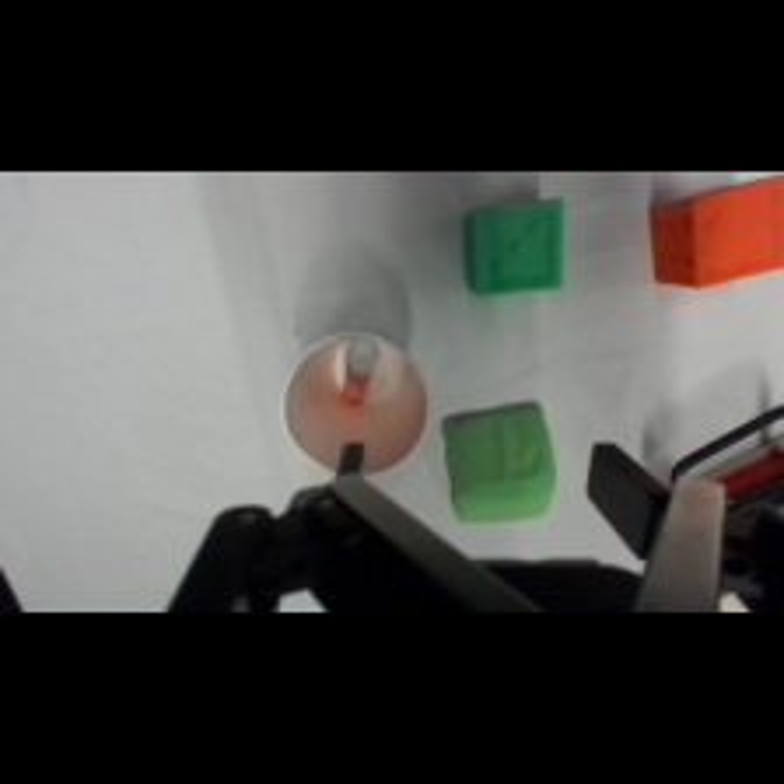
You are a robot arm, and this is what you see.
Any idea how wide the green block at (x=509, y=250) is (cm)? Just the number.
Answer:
5.9
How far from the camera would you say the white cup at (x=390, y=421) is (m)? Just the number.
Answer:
0.307
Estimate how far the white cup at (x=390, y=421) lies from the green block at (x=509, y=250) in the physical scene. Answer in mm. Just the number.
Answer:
141
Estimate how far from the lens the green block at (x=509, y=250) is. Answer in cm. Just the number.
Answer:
27.3
